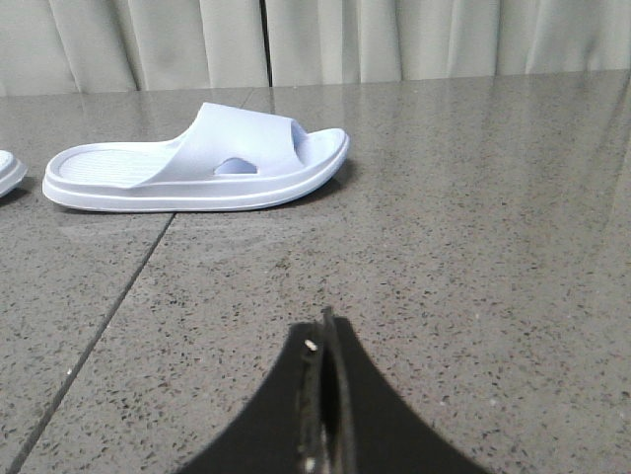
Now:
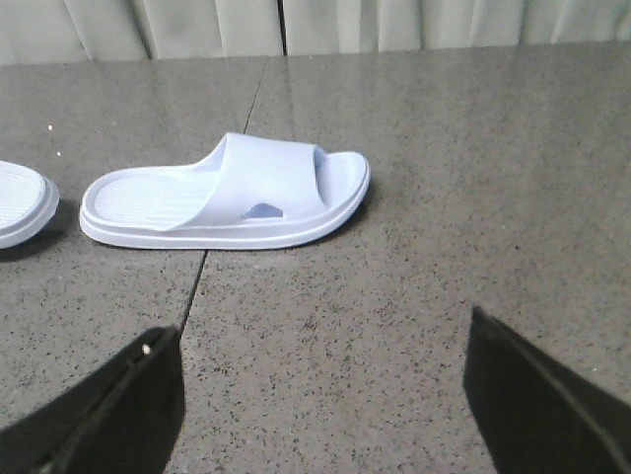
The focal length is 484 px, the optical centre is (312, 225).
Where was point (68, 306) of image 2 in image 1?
[15, 257]
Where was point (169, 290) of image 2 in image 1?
[129, 243]
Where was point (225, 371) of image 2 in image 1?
[182, 303]
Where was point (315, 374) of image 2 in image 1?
[285, 303]
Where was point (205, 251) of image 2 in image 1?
[173, 213]
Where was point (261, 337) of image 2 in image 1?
[226, 276]
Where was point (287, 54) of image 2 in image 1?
[272, 85]
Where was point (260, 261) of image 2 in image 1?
[232, 219]
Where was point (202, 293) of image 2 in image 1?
[165, 244]
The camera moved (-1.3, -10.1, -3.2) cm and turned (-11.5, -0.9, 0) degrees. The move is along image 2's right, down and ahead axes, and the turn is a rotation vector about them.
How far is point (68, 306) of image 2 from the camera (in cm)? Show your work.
In image 1: (15, 257)
Lens distortion: small
Without the rotation = (15, 257) rotated by (11.5, 0.9, 0) degrees = (23, 160)
Shift in y = 160 - 306 = -146 px
Pixels from centre = 160 - 225 = -65 px
Depth = (focal length * move down - pixels from centre * move ahead) / shift = (484 * (-10.1) - (-65) * (-3.2)) / (-146) = (-4888.4 - 208) / (-146) = -5096.4 / (-146) = 34.9 cm
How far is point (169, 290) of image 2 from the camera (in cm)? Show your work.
In image 1: (129, 243)
Lens distortion: small
Without the rotation = (129, 243) rotated by (11.5, 0.9, 0) degrees = (135, 145)
Shift in y = 145 - 290 = -145 px
Pixels from centre = 145 - 225 = -80 px
Depth = (focal length * move down - pixels from centre * move ahead) / shift = (484 * (-10.1) - (-80) * (-3.2)) / (-145) = (-4888.4 - 256) / (-145) = -5144.4 / (-145) = 35.5 cm
